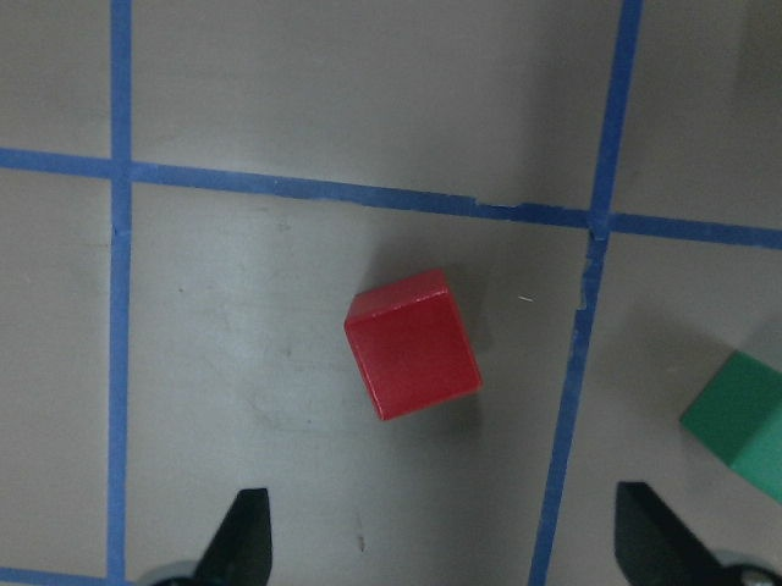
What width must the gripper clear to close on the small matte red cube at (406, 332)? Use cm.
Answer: 4.7 cm
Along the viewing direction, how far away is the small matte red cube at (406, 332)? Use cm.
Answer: 23.7 cm
